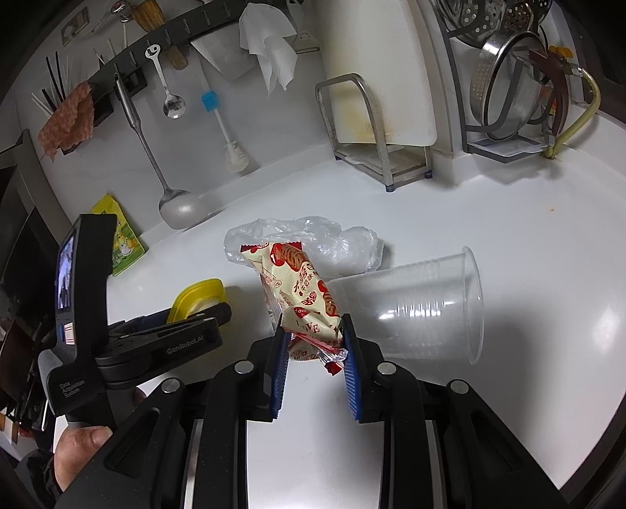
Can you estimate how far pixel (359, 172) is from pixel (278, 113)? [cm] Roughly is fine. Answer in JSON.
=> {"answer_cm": 21}
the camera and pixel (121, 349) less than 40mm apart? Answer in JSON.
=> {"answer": false}
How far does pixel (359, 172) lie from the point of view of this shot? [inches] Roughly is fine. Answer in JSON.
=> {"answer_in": 15}
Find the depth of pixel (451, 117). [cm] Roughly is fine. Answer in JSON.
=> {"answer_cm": 23}
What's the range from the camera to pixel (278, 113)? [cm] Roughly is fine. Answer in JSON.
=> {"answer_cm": 40}
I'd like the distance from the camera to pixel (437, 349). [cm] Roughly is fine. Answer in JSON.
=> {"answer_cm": 13}
